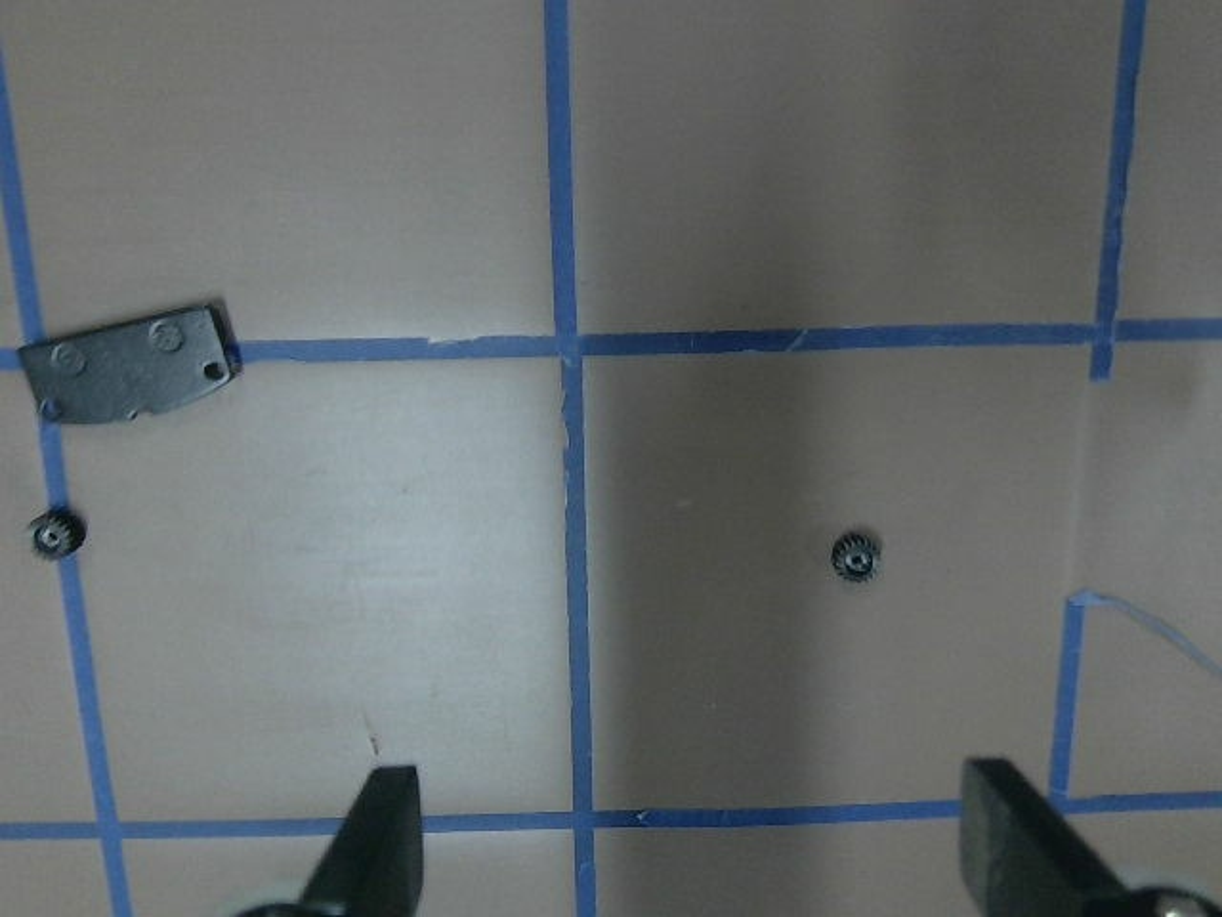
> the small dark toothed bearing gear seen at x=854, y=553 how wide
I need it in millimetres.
23 millimetres
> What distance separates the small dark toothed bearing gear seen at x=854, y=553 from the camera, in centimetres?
41.8 centimetres
